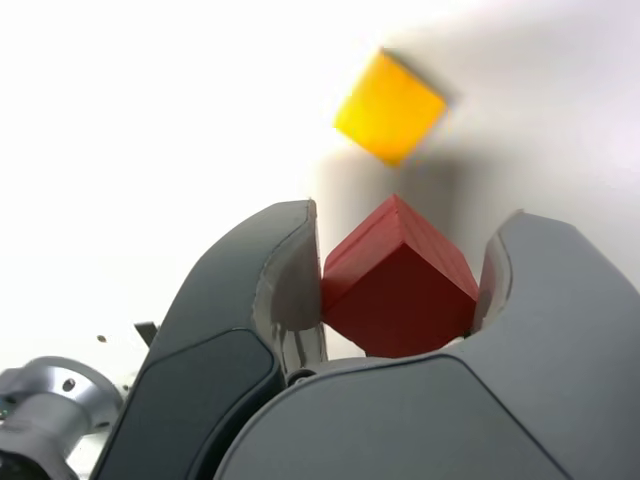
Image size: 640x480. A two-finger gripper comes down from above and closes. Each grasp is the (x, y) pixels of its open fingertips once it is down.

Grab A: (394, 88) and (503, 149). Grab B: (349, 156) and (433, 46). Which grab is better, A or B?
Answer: B

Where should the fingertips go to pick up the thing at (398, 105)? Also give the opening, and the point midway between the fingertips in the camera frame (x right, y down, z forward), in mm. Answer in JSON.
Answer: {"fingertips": [[336, 67], [430, 136]], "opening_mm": 63, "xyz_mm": [37, -74, 210]}

